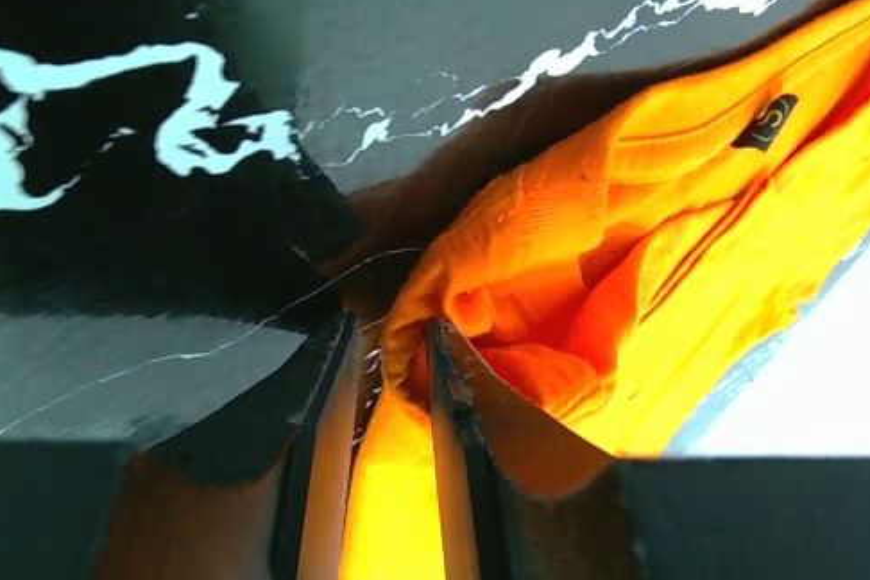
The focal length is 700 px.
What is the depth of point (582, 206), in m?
0.150
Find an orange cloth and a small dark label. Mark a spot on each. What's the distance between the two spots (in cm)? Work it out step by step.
Orange cloth: pixel (616, 271), depth ≈ 19.9 cm
Small dark label: pixel (763, 129), depth ≈ 19.4 cm
Gap across the image ≈ 5.6 cm
Depth gap = 19.9 − 19.4 = 0.5 cm
Total distance = √(gap across the image² + depth gap²) = √(5.6² + 0.5²) = 5.6 cm
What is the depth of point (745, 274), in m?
0.328
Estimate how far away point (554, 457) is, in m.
0.076
